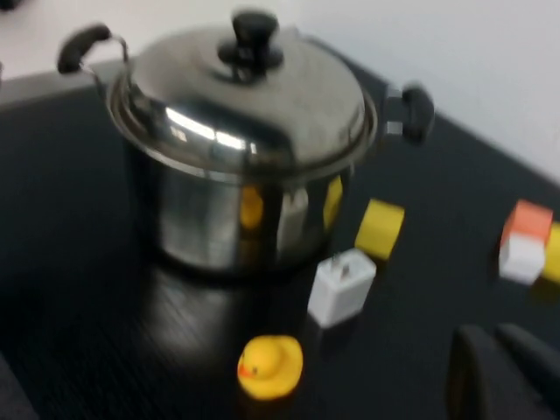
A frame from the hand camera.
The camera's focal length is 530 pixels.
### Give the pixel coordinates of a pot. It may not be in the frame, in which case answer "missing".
237,184

